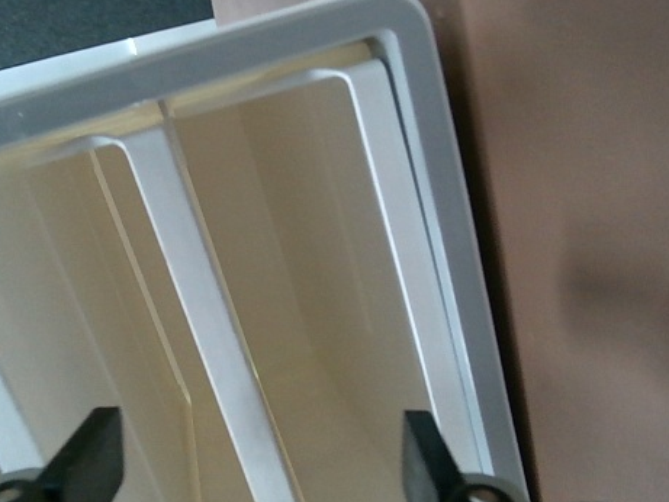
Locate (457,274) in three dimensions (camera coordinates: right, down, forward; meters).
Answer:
(0.039, 0.007, 0.182)

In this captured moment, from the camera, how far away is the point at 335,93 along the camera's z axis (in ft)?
0.57

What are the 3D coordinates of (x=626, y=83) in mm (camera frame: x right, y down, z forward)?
(58, -34, 115)

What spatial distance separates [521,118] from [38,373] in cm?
16.8

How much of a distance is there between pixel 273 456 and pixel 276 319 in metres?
0.36

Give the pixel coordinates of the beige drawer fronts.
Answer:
(308, 317)

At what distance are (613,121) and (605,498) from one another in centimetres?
11.3

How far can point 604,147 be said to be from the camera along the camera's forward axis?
0.13 m

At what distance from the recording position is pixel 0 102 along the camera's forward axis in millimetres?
132

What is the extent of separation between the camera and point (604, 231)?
0.14m

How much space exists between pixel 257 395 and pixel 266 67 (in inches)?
4.00

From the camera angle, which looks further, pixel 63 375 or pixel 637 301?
pixel 63 375

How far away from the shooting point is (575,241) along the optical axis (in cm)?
14.6

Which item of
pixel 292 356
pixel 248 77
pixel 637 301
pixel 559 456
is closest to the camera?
pixel 637 301

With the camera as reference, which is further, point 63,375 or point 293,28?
point 63,375

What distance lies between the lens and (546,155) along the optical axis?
0.15 m

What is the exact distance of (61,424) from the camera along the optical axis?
0.18 meters

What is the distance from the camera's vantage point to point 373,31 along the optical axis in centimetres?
15.8
